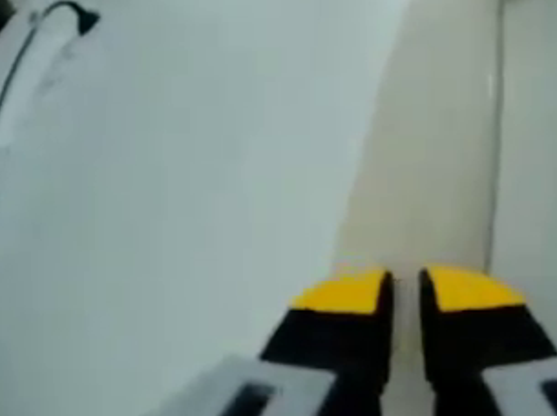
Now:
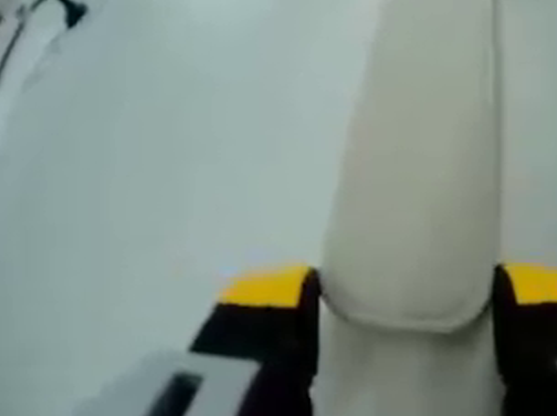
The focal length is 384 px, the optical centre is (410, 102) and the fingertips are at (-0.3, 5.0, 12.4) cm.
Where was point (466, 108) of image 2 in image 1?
[469, 144]
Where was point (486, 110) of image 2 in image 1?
[486, 143]
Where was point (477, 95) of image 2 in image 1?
[480, 131]
